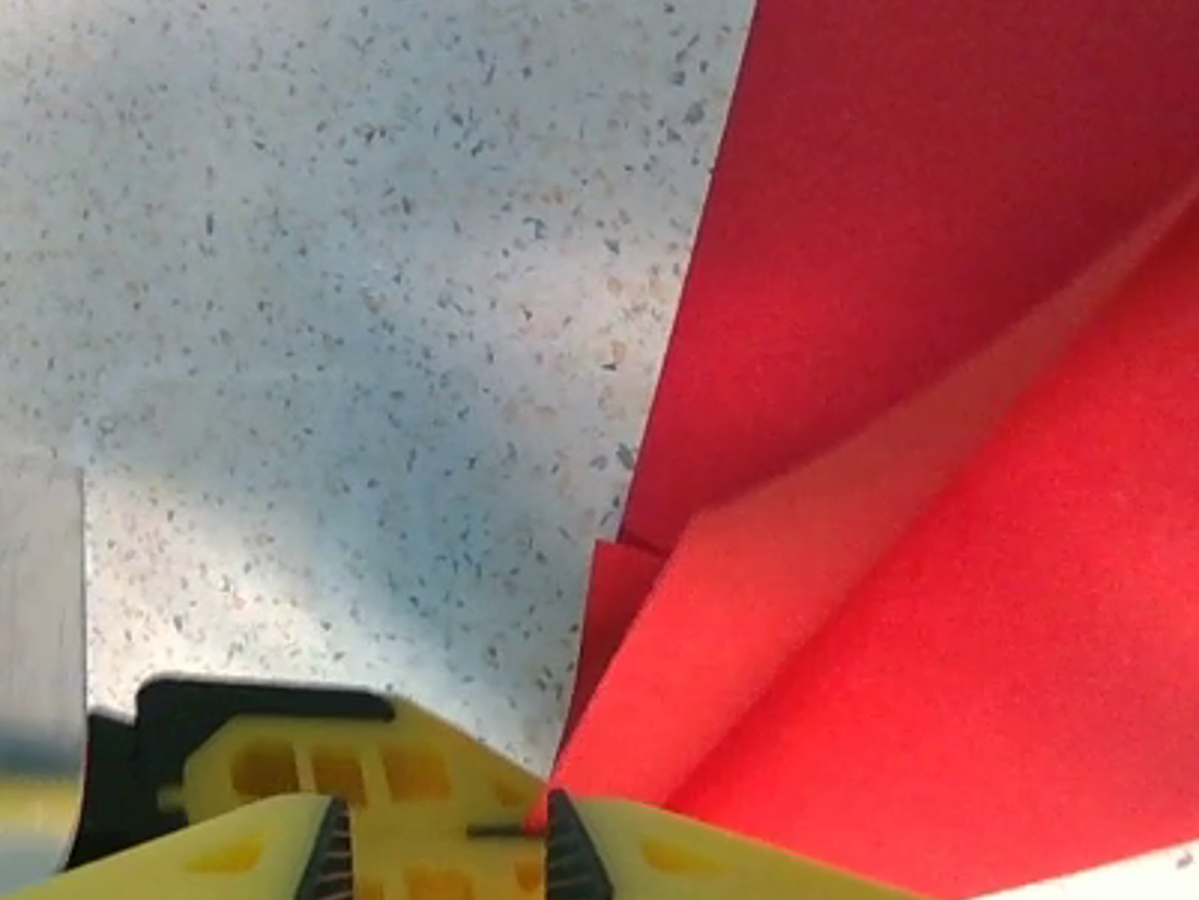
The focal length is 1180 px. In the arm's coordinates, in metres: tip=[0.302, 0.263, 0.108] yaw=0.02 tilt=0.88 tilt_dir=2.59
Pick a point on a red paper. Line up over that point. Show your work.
Red paper: at (1030, 497)
Where the gripper would land: (962, 648)
Gap right in the image ≈ 0.009 m
Gap up in the image ≈ 0.021 m
Image right, in the arm's axes = (cos(yaw), sin(yaw)) = (cos(0.02), sin(0.02)) = (1.000, 0.020)
Image up, in the arm's axes = (-sin(yaw), cos(yaw)) = (-0.020, 1.000)
Move = gap right × image right + gap up × image up = 0.009 × (1.000, 0.020) + 0.021 × (-0.020, 1.000) = (0.009, 0.021) m
Goal = tip + move = (0.302, 0.263) + (0.009, 0.021) = (0.311, 0.284) m
Length of the move = √(0.009² + 0.021²) = 0.023 m
Lined up already (within 0.02 m)? 0.023 ≥ 0.02, so no
